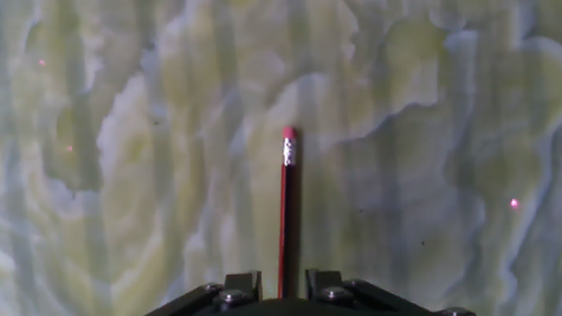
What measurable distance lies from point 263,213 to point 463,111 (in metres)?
0.119

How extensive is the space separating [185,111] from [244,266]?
89 millimetres

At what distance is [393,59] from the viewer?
278 millimetres

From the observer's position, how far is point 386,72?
0.915 feet

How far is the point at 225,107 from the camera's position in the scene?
0.283 metres

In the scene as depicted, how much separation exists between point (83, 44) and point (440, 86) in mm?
189

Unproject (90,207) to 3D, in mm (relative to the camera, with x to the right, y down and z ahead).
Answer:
(-101, 26, 289)

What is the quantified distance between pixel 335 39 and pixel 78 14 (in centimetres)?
13.5

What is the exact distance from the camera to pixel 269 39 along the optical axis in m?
0.279

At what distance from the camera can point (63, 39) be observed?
282mm

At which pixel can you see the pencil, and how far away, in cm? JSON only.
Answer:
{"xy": [289, 208], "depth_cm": 28.6}

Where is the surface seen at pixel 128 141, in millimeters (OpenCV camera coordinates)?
(-81, -9, 286)

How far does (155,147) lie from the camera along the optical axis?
0.937 ft

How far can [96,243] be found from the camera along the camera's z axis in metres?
0.291

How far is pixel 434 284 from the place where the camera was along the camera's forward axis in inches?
11.33
